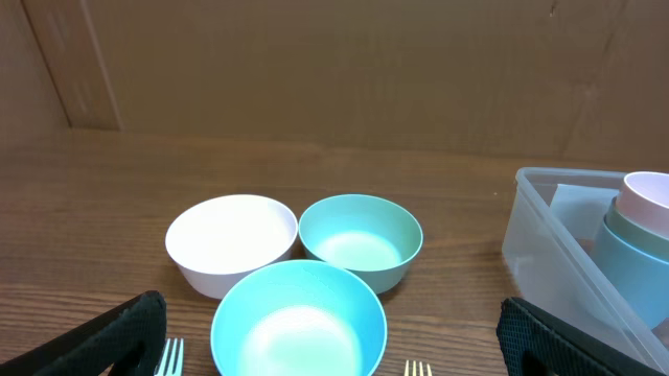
The green cup @ (361, 233) stays put while the blue cup @ (635, 271) is moved to it. Is that move closer to the camera or farther from the camera?
Options: closer | farther
Answer:
farther
Would a robot that picked up the pale pink cup @ (642, 202) and carried it to the green cup @ (361, 233) need to move it farther from the camera or closer to the camera?
Options: farther | closer
Answer:
farther
Seen from the wrist camera, is moving the pale pink cup @ (642, 202) toward the green cup @ (361, 233) a move to the right or to the left?
Options: right | left
Answer:
left
how far and which way, in camera directions (left/right, up/down, forward/back), is the blue cup @ (635, 271) from the blue bowl @ (298, 325)?
Options: 0.260 meters right, 0.049 meters up and 0.021 meters back | 0.260 meters right, 0.049 meters down and 0.021 meters back | 0.260 meters left, 0.049 meters down and 0.021 meters back | 0.260 meters left, 0.049 meters up and 0.021 meters back
Answer:
0.260 meters right, 0.049 meters up and 0.021 meters back
In the image, is the pale pink cup @ (642, 202) down or up with respect to the blue bowl @ (298, 325)?
Options: down | up
Answer:
up
